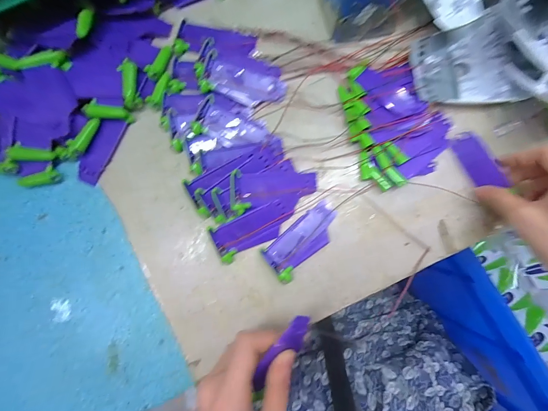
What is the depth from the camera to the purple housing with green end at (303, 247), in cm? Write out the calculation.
Opposite edges: (272, 268), (335, 212)
Actual size parallel to the image plane ≈ 8.7 cm
Size in pixels = √((335 - 272)² + (268 - 212)²) = 84 px
Focal length ≈ 260 px
Distance = focal length × actual size / size in pixels = 260 × 8.7 / 84 = 26.9 cm
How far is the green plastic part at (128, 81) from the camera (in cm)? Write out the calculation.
Opposite edges: (126, 58), (134, 110)
Actual size parallel to the image plane ≈ 5.6 cm
Size in pixels = √((134 - 126)² + (110 - 58)²) = 53 px
Distance = focal length × actual size / size in pixels = 260 × 5.6 / 53 = 27.5 cm
